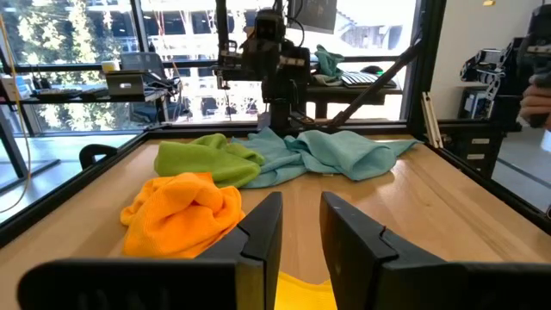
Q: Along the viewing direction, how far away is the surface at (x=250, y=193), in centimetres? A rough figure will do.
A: Roughly 48 cm
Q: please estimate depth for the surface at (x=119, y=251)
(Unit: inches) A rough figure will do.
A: Roughly 14 in
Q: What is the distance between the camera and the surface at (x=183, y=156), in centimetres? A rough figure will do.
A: Roughly 49 cm
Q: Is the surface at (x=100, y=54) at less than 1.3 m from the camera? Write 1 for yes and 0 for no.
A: 0
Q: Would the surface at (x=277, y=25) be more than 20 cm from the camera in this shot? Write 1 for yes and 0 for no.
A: 1
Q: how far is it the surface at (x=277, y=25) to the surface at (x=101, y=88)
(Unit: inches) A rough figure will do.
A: Roughly 76 in
